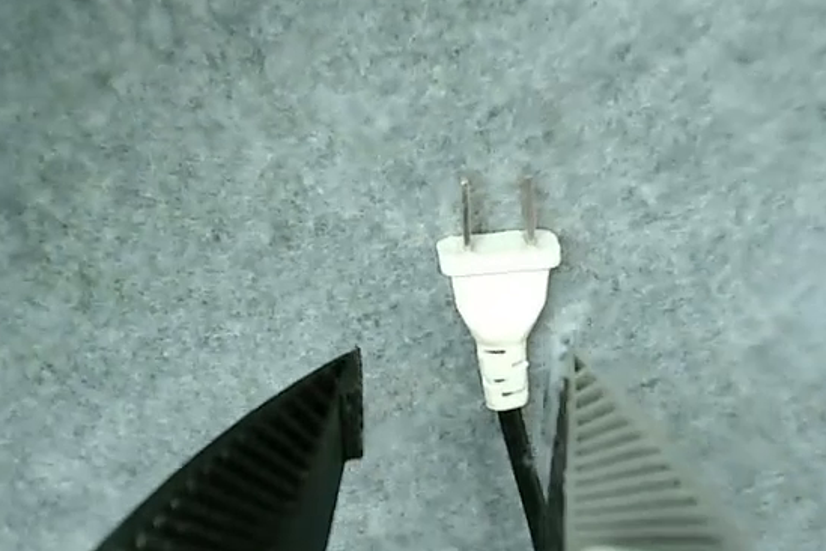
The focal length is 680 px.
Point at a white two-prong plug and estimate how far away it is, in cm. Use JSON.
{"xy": [500, 268], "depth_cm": 13.6}
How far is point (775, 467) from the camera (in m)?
0.17
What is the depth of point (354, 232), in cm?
14.6
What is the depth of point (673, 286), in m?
0.15
